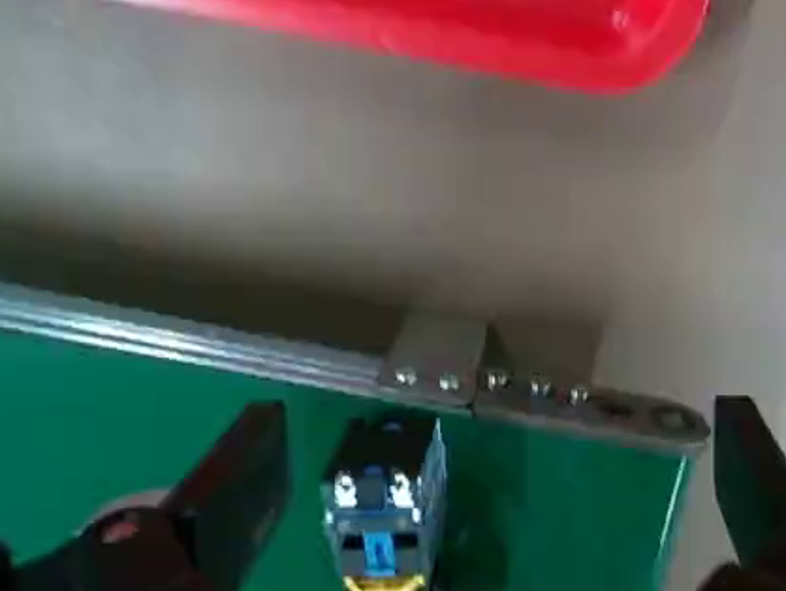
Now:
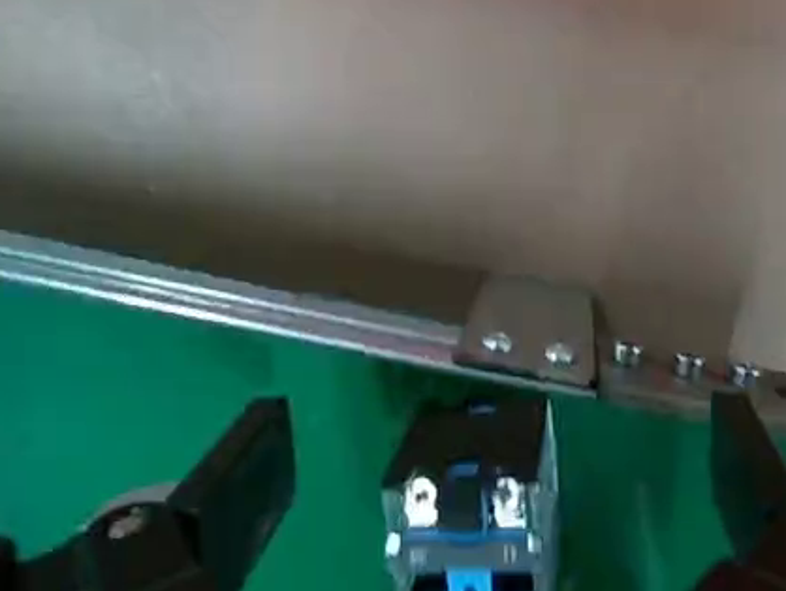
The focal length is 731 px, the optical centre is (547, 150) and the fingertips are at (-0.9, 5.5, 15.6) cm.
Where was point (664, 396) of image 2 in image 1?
[520, 414]
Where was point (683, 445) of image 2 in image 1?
[531, 448]
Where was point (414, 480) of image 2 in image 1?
[341, 477]
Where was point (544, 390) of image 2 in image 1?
[435, 410]
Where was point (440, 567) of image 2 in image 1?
[359, 531]
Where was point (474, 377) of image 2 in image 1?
[388, 402]
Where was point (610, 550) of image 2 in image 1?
[484, 519]
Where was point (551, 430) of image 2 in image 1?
[440, 438]
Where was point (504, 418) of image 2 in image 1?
[405, 432]
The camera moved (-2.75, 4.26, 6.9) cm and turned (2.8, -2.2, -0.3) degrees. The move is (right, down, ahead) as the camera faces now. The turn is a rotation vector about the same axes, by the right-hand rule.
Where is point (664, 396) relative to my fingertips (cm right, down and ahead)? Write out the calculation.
Same point in image 1: (520, 414)
Lens distortion: small
Corrected for the turn = (520, 414) rotated by (-2.8, 2.2, 0.3) degrees = (546, 455)
Parallax in x = 546 - 664 = -118 px
Pixels from centre = 546 - 547 = -1 px
Depth = (focal length * move right - pixels from centre * move ahead) / parallax = (731 * (-2.75) - (-1) * 6.9) / (-118) = (-2010.25 - (-6.9)) / (-118) = -2003.35 / (-118) = 17.0 cm
Right of the camera = (x - centre x) * depth / focal length = (664 - 547) * 17.0 / 731 = 2.7 cm
Down from the camera = (y - centre y) * depth / focal length = (396 - 150) * 17.0 / 731 = 5.7 cm
From the fingertips = (right, down, depth) - fingertips = (2.7, 5.7, 17.0) - (-0.9, 5.5, 15.6) = (3.6, 0.2, 1.4) cm
If I closed now, would that point be between the fingertips? maybe
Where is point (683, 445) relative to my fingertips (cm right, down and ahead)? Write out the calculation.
Same point in image 1: (531, 448)
Lens distortion: small
Corrected for the turn = (531, 448) rotated by (-2.8, 2.2, 0.3) degrees = (557, 490)
Parallax in x = 557 - 683 = -126 px
Pixels from centre = 557 - 547 = 10 px
Depth = (focal length * move right - pixels from centre * move ahead) / parallax = (731 * (-2.75) - 10 * 6.9) / (-126) = (-2010.25 - 69) / (-126) = -2079.25 / (-126) = 16.5 cm
Right of the camera = (x - centre x) * depth / focal length = (683 - 547) * 16.5 / 731 = 3.1 cm
Down from the camera = (y - centre y) * depth / focal length = (445 - 150) * 16.5 / 731 = 6.7 cm
From the fingertips = (right, down, depth) - fingertips = (3.1, 6.7, 16.5) - (-0.9, 5.5, 15.6) = (4.0, 1.2, 0.9) cm
If I closed now, would that point be between the fingertips? maybe
